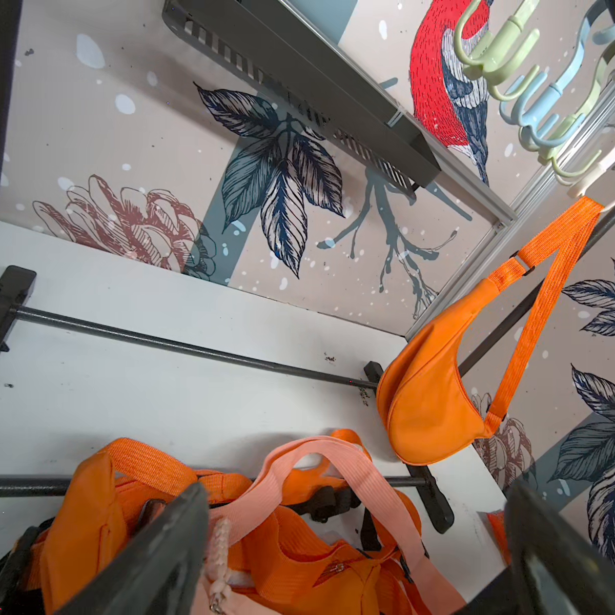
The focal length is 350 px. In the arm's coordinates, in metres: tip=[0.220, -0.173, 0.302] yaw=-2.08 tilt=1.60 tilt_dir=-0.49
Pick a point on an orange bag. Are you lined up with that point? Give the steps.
Orange bag: at (433, 421)
Where the gripper would land, going straight down: below the picture
Error right in the picture ≈ 0.233 m
Error up in the picture ≈ 0.298 m
Picture right, in the arm's axes = (cos(yaw), sin(yaw)) = (cos(-2.08), sin(-2.08)) = (-0.487, -0.873)
Picture up, in the arm's axes = (-sin(yaw), cos(yaw)) = (0.873, -0.487)
Move = error right × picture right + error up × picture up = 0.233 × (-0.487, -0.873) + 0.298 × (0.873, -0.487) = (0.147, -0.349) m
Goal = tip + move = (0.220, -0.173) + (0.147, -0.349) = (0.367, -0.522) m
Length of the move = √(0.147² + (-0.349)²) = 0.379 m
Lined up (within 0.02 m)? 0.379 ≥ 0.02, so no
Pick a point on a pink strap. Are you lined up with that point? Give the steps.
Pink strap: at (255, 505)
Where the gripper would land, going straight down: below the picture
Error right in the picture ≈ 0.046 m
Error up in the picture ≈ 0.157 m
Picture right, in the arm's axes = (cos(yaw), sin(yaw)) = (cos(-2.08), sin(-2.08)) = (-0.487, -0.873)
Picture up, in the arm's axes = (-sin(yaw), cos(yaw)) = (0.873, -0.487)
Move = error right × picture right + error up × picture up = 0.046 × (-0.487, -0.873) + 0.157 × (0.873, -0.487) = (0.115, -0.117) m
Goal = tip + move = (0.220, -0.173) + (0.115, -0.117) = (0.335, -0.290) m
Length of the move = √(0.115² + (-0.117)²) = 0.164 m
Lined up (within 0.02 m)? 0.164 ≥ 0.02, so no
